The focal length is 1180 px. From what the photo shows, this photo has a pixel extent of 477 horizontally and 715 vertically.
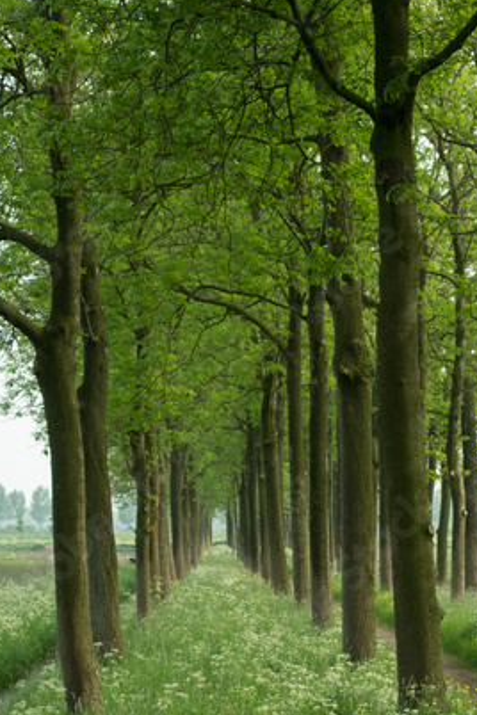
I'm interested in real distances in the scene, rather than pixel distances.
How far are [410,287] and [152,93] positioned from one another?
3.11 metres

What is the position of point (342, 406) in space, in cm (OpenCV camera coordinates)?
(125, 58, 1438)

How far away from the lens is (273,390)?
3074 cm

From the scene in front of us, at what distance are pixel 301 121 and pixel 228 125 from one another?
1.13m

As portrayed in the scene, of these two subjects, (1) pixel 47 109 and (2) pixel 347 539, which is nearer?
(1) pixel 47 109

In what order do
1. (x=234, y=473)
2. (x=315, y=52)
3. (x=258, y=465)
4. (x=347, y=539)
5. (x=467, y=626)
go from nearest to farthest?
(x=315, y=52) → (x=347, y=539) → (x=467, y=626) → (x=258, y=465) → (x=234, y=473)

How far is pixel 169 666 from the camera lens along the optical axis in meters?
15.8

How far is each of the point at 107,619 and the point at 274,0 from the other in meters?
9.81

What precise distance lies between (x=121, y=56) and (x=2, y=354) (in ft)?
46.5

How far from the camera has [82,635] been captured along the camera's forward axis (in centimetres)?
1342

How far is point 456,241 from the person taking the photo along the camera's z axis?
2289 cm

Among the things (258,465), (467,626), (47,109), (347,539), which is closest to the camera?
(47,109)

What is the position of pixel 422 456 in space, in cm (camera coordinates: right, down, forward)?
(174, 93, 1132)

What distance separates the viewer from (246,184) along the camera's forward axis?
13488mm

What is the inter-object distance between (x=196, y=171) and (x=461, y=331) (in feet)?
46.5

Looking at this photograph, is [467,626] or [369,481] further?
[467,626]

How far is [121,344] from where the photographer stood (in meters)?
23.5

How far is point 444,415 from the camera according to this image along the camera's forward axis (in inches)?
1227

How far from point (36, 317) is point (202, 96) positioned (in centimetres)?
981

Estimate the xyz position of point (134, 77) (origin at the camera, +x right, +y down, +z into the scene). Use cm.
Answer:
(-92, -249, 1028)

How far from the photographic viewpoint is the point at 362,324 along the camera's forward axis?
15.1 m

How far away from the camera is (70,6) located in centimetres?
1057

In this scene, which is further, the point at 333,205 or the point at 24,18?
the point at 333,205
